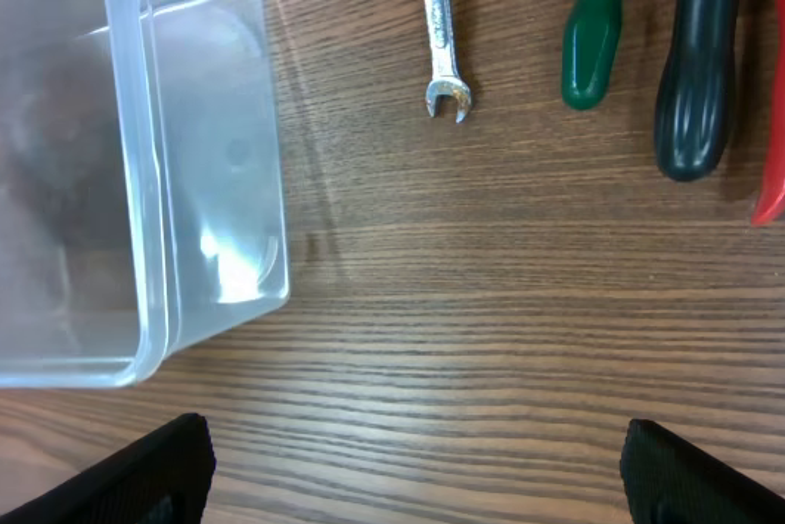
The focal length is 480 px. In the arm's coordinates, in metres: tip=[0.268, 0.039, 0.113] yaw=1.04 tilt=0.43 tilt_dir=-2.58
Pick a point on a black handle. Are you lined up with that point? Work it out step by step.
Black handle: pixel (697, 83)
Spot straight below the gripper: (528, 282)
Offset right in the picture ≈ 0.053 m
Offset up in the picture ≈ 0.078 m
Picture right, in the arm's axes = (cos(yaw), sin(yaw)) = (cos(1.04), sin(1.04)) = (0.506, 0.862)
Picture up, in the arm's axes = (-sin(yaw), cos(yaw)) = (-0.862, 0.506)
Move = offset right × picture right + offset up × picture up = 0.053 × (0.506, 0.862) + 0.078 × (-0.862, 0.506) = (-0.040, 0.085) m
Goal = tip + move = (0.268, 0.039) + (-0.040, 0.085) = (0.228, 0.124) m
Distance to move = √((-0.040)² + 0.085²) = 0.094 m
Lined up (within 0.02 m)? 0.094 ≥ 0.02, so no
